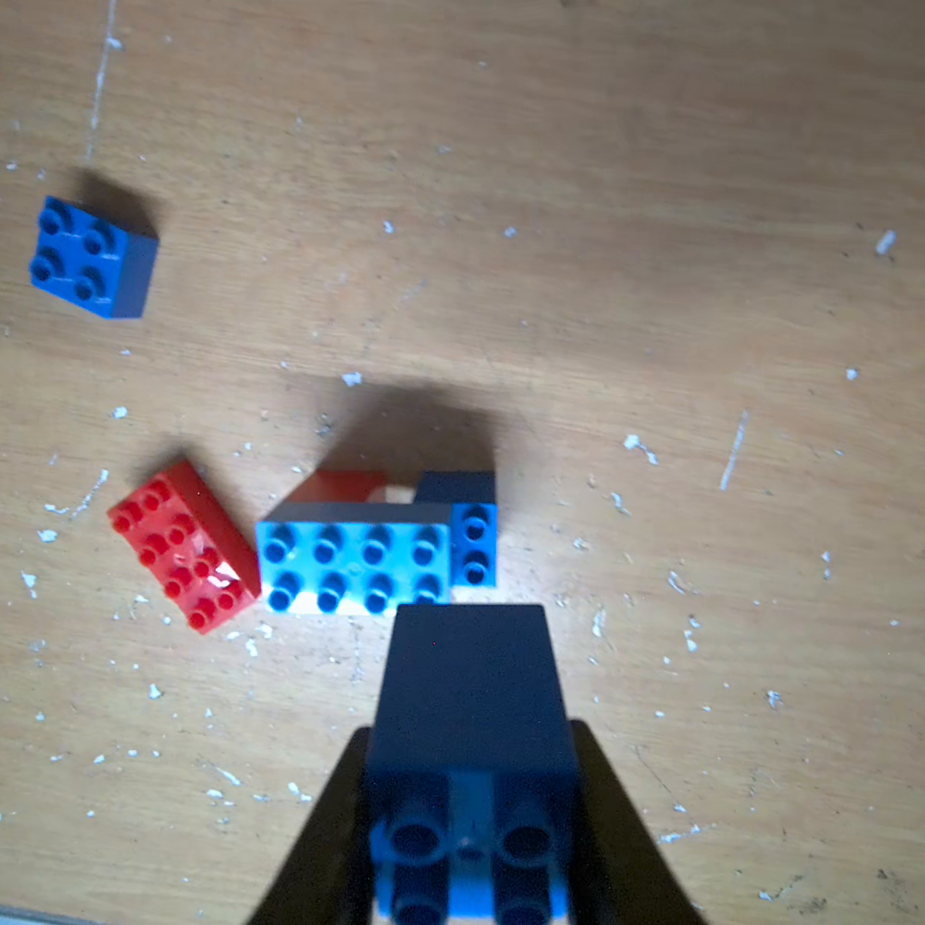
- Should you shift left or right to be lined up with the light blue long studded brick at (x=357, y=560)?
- left
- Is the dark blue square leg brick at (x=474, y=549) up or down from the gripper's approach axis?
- down
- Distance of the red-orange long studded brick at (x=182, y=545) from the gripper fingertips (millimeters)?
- 163 mm
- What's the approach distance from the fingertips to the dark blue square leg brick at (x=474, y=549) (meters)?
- 0.091 m
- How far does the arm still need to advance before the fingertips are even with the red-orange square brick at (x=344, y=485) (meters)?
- 0.121 m
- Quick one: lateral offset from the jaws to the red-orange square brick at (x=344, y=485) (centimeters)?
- 4.5 cm left
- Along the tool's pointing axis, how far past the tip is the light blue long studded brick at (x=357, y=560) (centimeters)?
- 7.5 cm
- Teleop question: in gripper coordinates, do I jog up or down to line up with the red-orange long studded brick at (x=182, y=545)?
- down
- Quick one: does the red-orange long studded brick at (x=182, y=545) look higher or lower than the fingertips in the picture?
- higher
